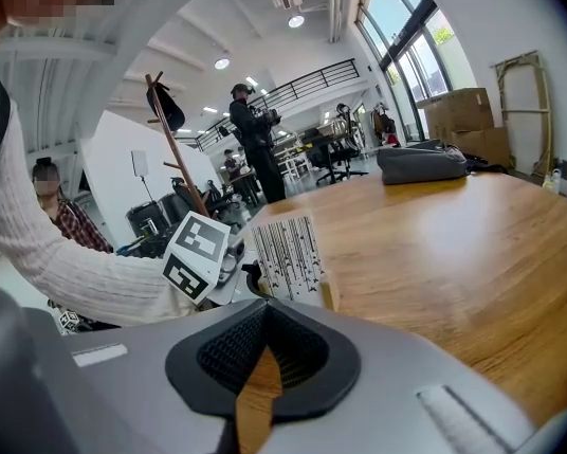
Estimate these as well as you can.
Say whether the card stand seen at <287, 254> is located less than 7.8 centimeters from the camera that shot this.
No
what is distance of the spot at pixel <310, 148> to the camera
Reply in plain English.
Somewhere near 174.3 centimeters.
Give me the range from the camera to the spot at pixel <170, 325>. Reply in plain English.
About 5.8 centimeters.
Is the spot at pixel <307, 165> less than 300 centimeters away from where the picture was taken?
No
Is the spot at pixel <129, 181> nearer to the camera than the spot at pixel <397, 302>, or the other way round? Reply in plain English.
I'd say the spot at pixel <397, 302>.
